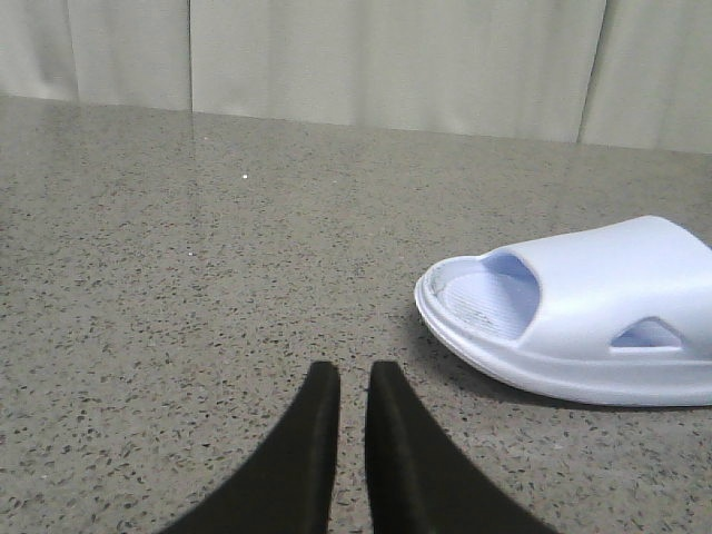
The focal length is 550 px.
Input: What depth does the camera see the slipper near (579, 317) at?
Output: The depth is 223 millimetres.
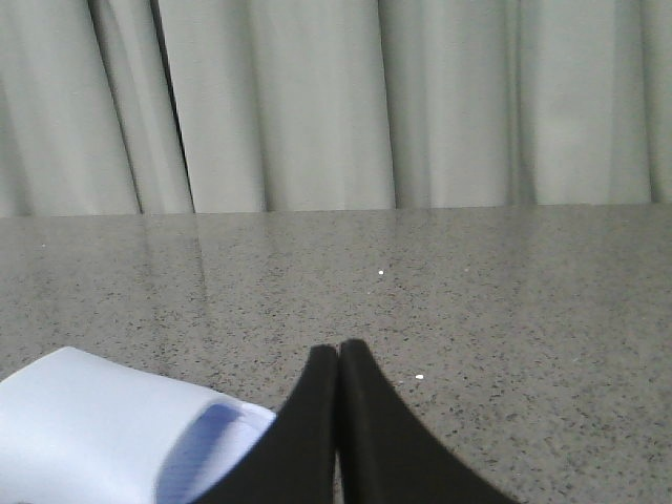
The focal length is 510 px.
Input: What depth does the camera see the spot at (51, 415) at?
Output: The depth is 200 millimetres.
